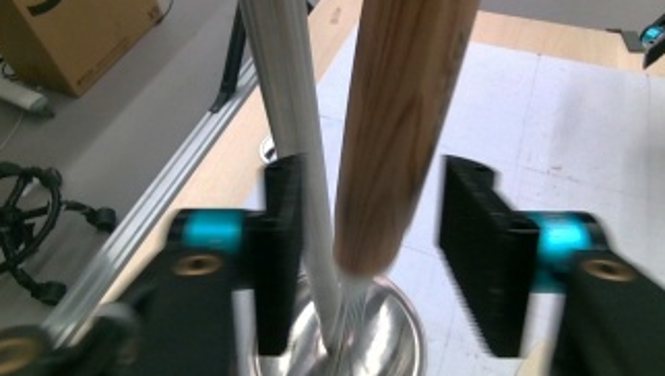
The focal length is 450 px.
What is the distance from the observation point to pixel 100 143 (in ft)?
4.632

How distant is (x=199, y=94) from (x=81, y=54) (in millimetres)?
422

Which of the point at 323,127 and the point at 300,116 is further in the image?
the point at 323,127

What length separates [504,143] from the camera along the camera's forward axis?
1.624 feet

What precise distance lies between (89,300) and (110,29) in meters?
0.990

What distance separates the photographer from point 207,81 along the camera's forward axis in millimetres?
1549

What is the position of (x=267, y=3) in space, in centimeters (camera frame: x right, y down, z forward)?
(-1.7, -4.9, 11.8)

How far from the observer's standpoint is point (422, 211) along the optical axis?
451mm

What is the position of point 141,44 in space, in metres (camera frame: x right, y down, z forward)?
(-0.737, -0.555, 1.702)

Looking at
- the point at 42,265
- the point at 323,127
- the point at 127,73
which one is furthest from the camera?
the point at 127,73

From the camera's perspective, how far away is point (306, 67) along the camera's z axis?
14.0cm

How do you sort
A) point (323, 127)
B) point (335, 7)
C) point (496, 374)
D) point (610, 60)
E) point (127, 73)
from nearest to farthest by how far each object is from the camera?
point (496, 374), point (323, 127), point (610, 60), point (335, 7), point (127, 73)

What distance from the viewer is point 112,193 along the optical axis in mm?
1293

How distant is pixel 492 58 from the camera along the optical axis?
22.73 inches

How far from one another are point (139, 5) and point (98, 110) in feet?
1.530

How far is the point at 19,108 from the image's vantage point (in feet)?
5.015

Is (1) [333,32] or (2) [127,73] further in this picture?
(2) [127,73]

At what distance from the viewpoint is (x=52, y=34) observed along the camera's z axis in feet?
4.515

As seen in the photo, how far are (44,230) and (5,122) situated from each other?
680 millimetres

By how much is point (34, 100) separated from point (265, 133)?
1279mm

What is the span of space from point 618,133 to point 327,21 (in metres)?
0.421

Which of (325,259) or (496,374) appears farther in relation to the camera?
(496,374)

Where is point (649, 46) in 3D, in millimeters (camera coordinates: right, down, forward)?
(283, -127, 394)
